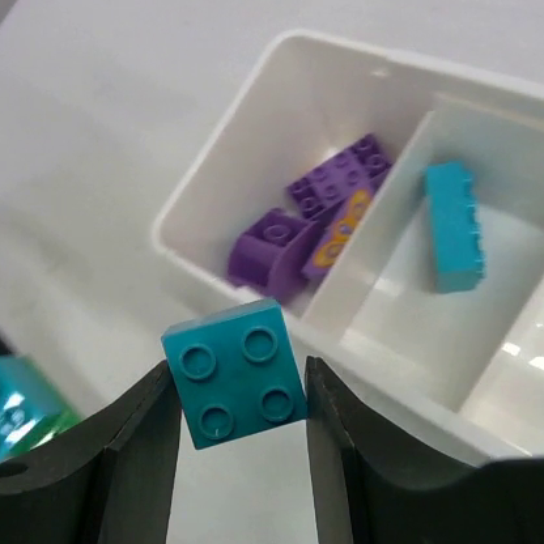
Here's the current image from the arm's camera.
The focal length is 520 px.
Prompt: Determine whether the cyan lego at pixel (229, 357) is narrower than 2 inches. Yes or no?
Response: yes

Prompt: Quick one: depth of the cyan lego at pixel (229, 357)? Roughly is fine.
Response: approximately 5 inches

